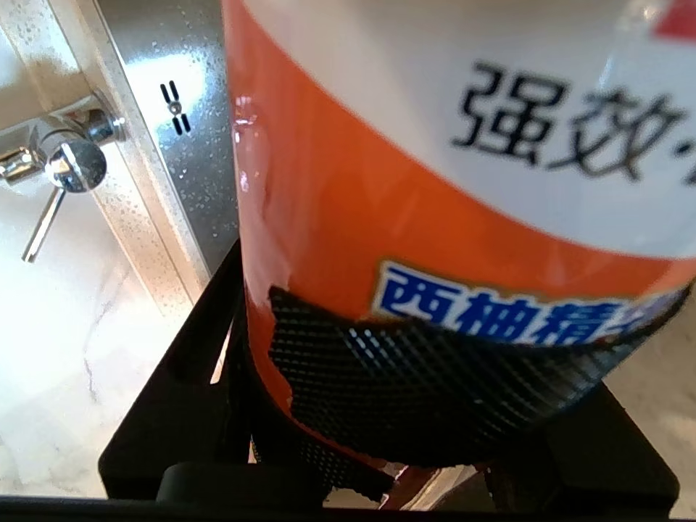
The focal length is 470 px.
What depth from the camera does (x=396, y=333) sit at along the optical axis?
62 mm

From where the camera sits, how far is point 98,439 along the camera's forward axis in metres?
0.684

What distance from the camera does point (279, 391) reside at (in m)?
0.079

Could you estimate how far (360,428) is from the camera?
0.074 metres

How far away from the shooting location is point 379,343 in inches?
2.49

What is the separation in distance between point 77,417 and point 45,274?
24.2cm

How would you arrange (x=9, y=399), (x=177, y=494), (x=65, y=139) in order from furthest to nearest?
1. (x=9, y=399)
2. (x=65, y=139)
3. (x=177, y=494)

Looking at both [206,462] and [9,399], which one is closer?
[206,462]

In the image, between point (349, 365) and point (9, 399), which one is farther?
point (9, 399)

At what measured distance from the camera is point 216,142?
473mm

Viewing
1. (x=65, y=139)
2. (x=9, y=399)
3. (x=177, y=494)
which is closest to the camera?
(x=177, y=494)

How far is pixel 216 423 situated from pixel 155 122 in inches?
16.15

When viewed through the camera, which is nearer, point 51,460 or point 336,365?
point 336,365

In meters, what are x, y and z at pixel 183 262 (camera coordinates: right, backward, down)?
(-0.221, -0.616, 0.003)

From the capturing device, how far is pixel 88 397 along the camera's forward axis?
2.107ft

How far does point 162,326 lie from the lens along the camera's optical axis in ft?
2.240

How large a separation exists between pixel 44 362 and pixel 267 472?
2.097 feet

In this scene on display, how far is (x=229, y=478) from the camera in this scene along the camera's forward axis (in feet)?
0.218

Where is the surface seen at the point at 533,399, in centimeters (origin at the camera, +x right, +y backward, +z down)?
(2.6, -6.8, 2.0)

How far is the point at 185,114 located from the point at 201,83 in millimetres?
32

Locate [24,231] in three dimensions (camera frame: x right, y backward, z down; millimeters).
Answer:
(-354, -490, -32)

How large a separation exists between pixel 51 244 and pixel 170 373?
533 mm

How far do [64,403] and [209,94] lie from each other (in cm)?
47.4
